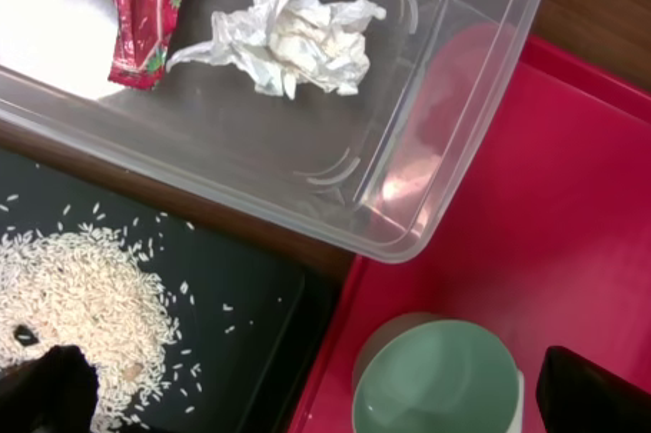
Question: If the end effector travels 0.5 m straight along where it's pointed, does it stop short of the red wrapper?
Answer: No

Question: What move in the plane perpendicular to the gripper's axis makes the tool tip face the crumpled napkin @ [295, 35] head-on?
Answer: 0.012 m left, then 0.044 m up

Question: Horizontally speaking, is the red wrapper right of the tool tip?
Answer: No

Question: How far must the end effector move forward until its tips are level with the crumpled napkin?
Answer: 0.213 m

